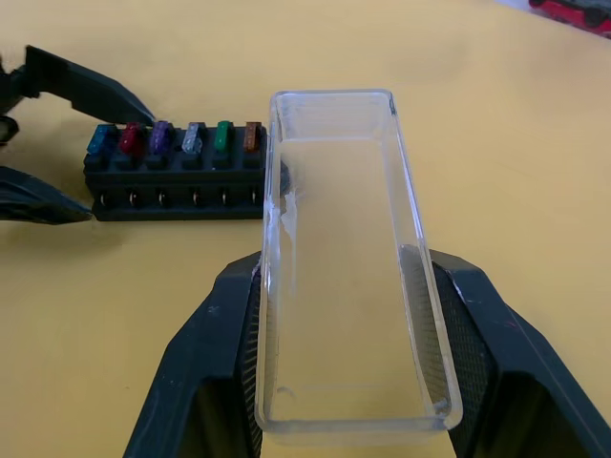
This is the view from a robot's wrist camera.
Depth of the spot at (147, 111) from the viewer?
=> Approximately 22.2 cm.
distance camera the spot at (358, 93)
=> It's roughly 11.7 cm from the lens.
Tell me if the spot at (441, 299) is farther away than the spot at (93, 161).
=> No
dist the spot at (357, 107) to the spot at (93, 161)?
=> Close to 13.2 cm.
What's the camera's distance to the spot at (180, 195)?
=> Looks like 19.2 cm.
